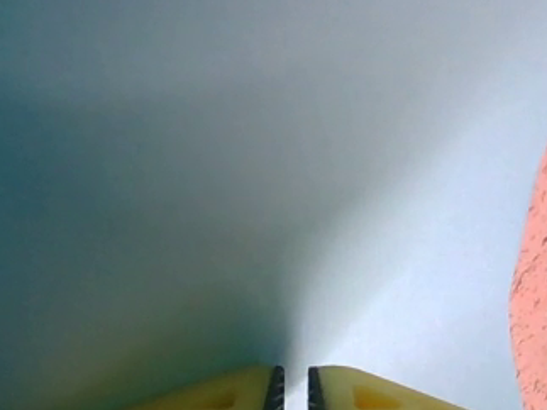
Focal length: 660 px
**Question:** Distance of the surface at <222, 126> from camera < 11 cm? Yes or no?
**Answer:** Yes.

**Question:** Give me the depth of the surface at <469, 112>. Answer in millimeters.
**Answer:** 94 mm.

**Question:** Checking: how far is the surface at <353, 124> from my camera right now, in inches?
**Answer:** 3.2 in.

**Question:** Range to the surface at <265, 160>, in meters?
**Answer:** 0.074 m.

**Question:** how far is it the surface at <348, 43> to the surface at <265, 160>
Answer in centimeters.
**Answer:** 1.6 cm.

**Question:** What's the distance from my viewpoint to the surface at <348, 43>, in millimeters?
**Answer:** 74 mm.

